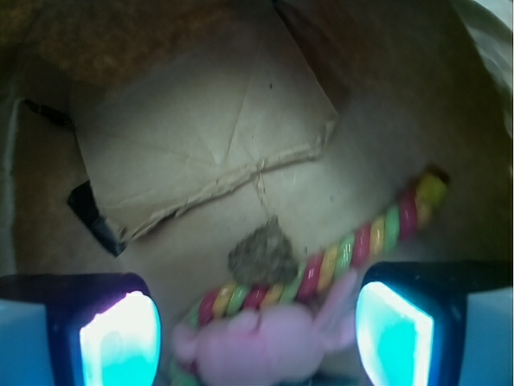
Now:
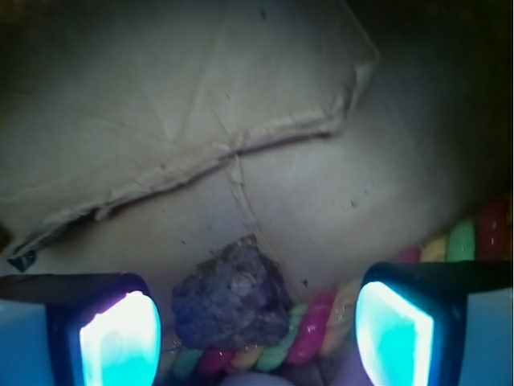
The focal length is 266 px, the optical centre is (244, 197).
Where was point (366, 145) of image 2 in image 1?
[337, 163]
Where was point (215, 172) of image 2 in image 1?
[247, 183]
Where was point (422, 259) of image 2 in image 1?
[371, 229]
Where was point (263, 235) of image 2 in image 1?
[278, 220]
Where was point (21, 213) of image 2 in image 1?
[126, 214]
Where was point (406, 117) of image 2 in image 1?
[359, 145]
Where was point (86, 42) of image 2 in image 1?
[156, 102]
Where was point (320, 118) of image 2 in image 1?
[308, 149]
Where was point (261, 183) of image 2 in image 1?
[275, 189]
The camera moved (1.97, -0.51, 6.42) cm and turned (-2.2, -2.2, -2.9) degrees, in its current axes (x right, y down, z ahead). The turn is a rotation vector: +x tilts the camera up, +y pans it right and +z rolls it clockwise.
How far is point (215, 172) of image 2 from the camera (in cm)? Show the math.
Match in image 1: (247, 183)
Lens distortion: small
Without the rotation = (247, 183) rotated by (2.2, 2.2, 2.9) degrees = (258, 173)
Shift in x = 258 - 215 = 43 px
Pixels from centre = 258 - 244 = 14 px
Depth = (focal length × move right - pixels from centre × move ahead) / shift = (266 × 1.97 - 14 × 6.42) / 43 = (524.02 - 89.88) / 43 = 434.14 / 43 = 10.1 cm
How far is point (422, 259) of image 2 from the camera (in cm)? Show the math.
Match in image 1: (371, 229)
Lens distortion: too large to triangulate
Estimated depth ≈ 8.4 cm
